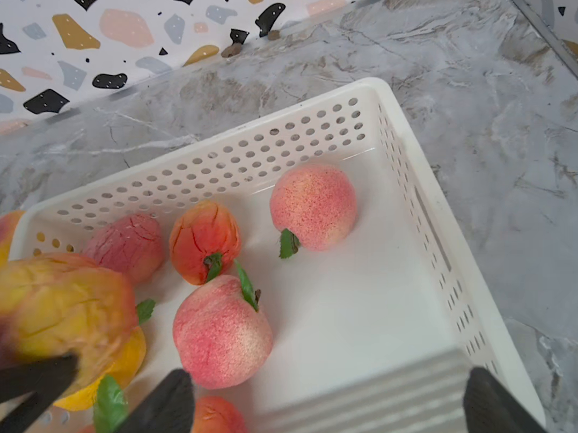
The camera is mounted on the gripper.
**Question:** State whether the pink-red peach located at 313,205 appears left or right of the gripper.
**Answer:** left

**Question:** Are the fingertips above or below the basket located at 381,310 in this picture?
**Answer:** below

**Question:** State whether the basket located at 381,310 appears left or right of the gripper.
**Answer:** right

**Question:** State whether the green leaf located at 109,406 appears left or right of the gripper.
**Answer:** left

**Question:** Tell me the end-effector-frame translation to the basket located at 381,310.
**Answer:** right by 0.041 m, down by 0.130 m, forward by 0.157 m

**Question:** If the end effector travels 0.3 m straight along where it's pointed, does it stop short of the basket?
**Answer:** no

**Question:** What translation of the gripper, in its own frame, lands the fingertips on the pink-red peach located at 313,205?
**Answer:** left by 0.014 m, down by 0.054 m, forward by 0.183 m

